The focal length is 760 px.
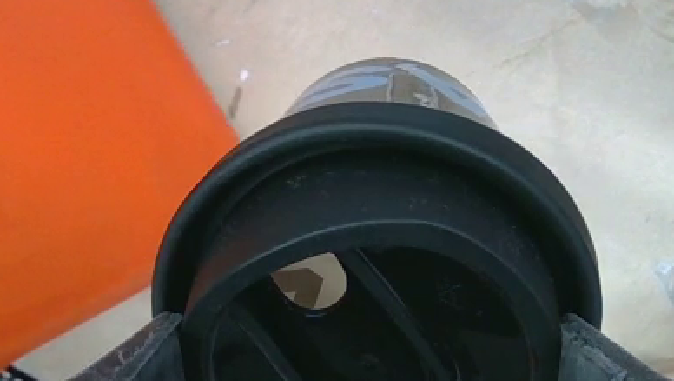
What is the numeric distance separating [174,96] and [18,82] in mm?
94

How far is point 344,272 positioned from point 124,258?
0.214 m

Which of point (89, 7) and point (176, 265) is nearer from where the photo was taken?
point (176, 265)

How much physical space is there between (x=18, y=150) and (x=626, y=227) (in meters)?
0.305

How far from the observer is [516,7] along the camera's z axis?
1.343 feet

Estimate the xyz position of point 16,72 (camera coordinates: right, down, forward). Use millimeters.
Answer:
(-134, -49, 329)

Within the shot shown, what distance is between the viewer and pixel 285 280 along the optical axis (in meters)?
0.142

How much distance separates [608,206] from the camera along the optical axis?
40.9 centimetres

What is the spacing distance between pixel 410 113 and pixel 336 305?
38mm

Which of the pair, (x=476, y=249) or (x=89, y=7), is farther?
(x=89, y=7)

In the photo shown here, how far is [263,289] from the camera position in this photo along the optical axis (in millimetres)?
137

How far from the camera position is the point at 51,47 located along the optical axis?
0.352 meters

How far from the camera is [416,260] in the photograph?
133 millimetres

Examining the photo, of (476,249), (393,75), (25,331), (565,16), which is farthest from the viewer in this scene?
(565,16)

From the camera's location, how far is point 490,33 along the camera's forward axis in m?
0.413

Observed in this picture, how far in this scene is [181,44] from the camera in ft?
1.456

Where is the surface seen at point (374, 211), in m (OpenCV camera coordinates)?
(0.006, 0.004, 0.122)

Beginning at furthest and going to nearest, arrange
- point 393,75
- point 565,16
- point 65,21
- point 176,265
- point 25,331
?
point 565,16, point 65,21, point 25,331, point 393,75, point 176,265

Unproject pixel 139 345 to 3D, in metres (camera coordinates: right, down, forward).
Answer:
(-0.032, 0.025, 0.124)

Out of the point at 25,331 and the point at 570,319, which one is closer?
the point at 570,319

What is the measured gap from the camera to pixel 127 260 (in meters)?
0.330

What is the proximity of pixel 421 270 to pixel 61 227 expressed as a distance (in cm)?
21.6
